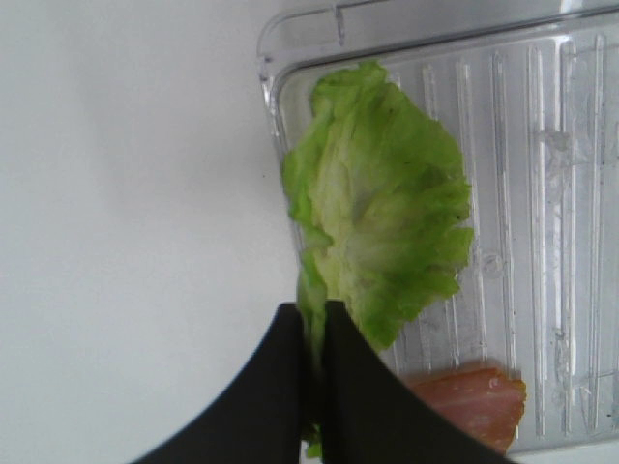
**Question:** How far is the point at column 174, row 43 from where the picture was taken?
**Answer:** ~15.6 cm.

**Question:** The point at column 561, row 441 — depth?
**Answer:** ~20.8 cm.

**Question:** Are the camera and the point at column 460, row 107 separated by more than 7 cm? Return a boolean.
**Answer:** True

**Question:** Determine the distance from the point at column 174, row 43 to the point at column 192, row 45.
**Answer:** ~0.6 cm.

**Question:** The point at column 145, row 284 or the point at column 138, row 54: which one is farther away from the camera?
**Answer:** The point at column 145, row 284.

